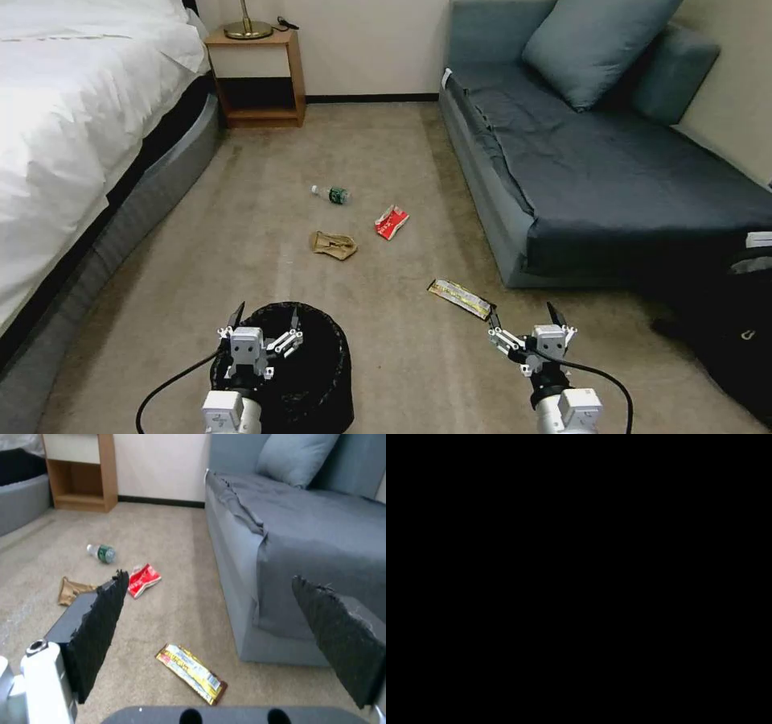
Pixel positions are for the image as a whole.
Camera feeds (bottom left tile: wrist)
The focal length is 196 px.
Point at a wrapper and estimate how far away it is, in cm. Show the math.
Location: (191, 672)
Opposite edges: (184, 680), (200, 661)
Size in the image = sqrt((200 - 184)^2 + (680 - 661)^2) = 25 px
Actual size ≈ 6.7 cm
Distance = focal length * actual size / size in the image = 196 * 6.7 / 25 = 52.5 cm
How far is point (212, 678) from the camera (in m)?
0.545
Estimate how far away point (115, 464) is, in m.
1.727
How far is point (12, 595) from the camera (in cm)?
73.4
